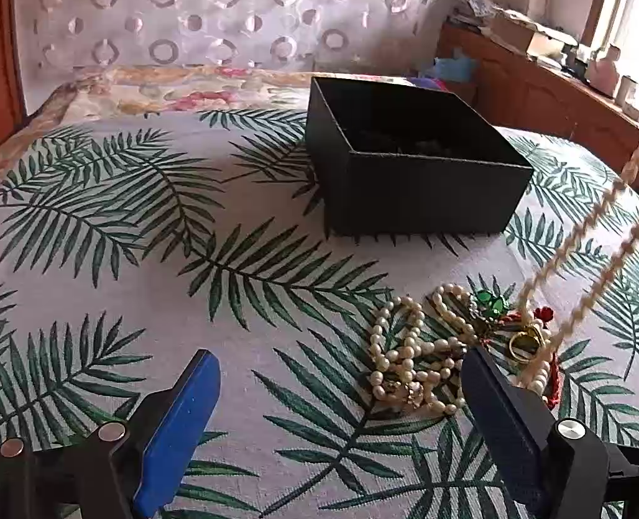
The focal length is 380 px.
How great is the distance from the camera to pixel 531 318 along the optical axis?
18.9 centimetres

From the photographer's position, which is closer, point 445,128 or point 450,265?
point 450,265

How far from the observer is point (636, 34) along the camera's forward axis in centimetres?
118.1

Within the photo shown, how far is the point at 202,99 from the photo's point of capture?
1067 mm

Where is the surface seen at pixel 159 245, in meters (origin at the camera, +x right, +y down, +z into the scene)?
(-0.091, -0.008, 0.204)

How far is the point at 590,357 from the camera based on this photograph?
0.18 m

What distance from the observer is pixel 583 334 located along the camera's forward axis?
0.628 ft

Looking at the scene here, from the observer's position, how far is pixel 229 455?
129 millimetres

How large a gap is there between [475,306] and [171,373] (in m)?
0.16

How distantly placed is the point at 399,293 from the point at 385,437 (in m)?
0.08

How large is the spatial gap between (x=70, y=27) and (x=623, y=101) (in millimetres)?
2680

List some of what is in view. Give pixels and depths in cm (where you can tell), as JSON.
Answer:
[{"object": "strand", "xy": [629, 245]}, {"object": "black open box", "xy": [418, 159], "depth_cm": 19.5}]

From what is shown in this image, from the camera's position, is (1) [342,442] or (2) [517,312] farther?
(2) [517,312]

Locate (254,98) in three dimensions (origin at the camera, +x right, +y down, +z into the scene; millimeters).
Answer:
(-208, -502, 1114)

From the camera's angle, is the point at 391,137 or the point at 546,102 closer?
the point at 391,137

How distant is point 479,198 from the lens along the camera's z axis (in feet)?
0.73

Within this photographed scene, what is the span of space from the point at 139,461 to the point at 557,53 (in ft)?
6.78

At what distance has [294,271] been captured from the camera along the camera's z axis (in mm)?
203
